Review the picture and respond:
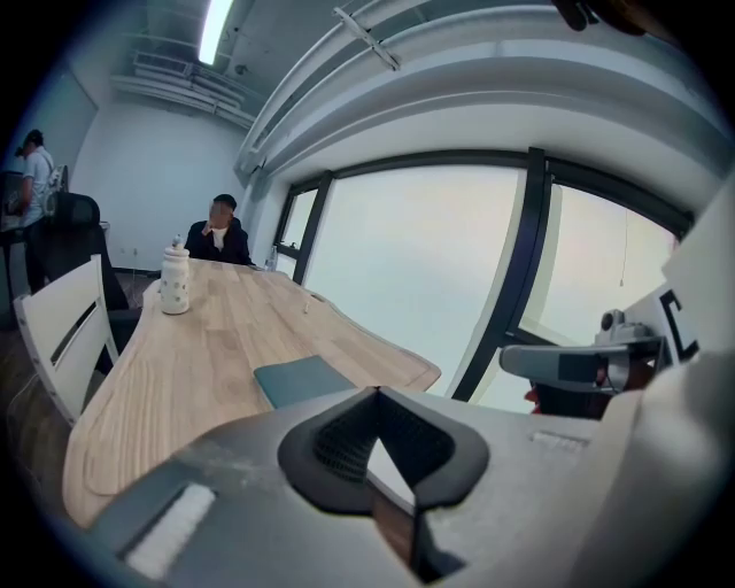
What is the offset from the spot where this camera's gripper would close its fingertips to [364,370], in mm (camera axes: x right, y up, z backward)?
(-24, -122, -283)

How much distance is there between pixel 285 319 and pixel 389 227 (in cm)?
83.9

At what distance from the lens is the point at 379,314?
1.063m

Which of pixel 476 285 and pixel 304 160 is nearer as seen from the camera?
pixel 476 285

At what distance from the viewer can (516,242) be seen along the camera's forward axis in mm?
552

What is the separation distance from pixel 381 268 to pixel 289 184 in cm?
190.2

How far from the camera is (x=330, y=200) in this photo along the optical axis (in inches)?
58.38

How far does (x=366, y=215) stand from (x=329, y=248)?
0.447 meters

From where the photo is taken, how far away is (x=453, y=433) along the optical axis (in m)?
0.051

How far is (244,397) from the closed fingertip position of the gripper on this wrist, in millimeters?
245

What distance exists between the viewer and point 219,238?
1087mm

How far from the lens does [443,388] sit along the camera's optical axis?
2.568 feet

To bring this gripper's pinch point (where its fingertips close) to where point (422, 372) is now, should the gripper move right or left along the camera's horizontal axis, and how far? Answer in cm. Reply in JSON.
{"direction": "right", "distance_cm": 13.7}

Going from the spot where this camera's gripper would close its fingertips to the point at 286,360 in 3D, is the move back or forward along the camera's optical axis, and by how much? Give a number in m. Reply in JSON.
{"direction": "forward", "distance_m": 0.225}

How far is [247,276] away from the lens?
0.859 metres

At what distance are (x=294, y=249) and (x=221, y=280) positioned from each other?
1194 millimetres

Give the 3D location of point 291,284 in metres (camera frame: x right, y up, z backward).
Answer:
(-0.483, 0.075, -0.984)

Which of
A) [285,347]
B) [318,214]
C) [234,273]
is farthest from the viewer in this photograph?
[318,214]

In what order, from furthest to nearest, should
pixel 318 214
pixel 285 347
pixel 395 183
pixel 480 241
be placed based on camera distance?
1. pixel 318 214
2. pixel 395 183
3. pixel 480 241
4. pixel 285 347

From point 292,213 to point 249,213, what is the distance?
0.777m

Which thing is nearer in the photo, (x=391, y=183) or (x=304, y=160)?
(x=391, y=183)

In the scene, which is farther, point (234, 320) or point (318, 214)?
point (318, 214)

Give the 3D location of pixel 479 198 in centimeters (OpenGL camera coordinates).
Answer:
(54.7, 50.1, -72.3)

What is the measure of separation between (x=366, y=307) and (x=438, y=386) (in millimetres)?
635

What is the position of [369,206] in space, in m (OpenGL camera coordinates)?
(-0.016, 0.663, -1.178)

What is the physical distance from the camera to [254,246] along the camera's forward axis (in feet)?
6.151

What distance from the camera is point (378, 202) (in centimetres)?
112.4
